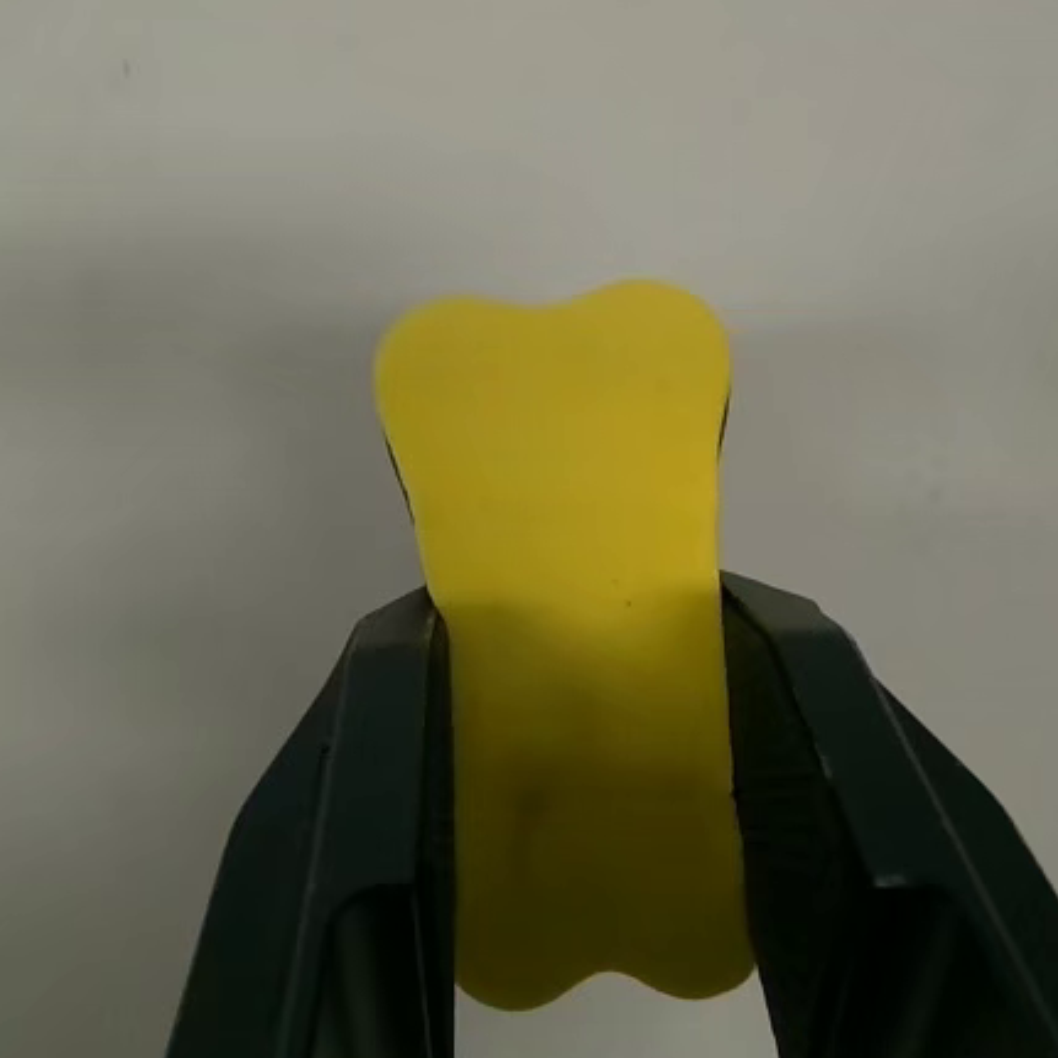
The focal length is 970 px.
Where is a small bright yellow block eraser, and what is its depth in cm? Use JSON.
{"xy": [551, 430], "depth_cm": 9.0}
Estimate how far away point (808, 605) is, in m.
0.08
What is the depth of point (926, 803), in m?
0.06
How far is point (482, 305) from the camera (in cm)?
9.4
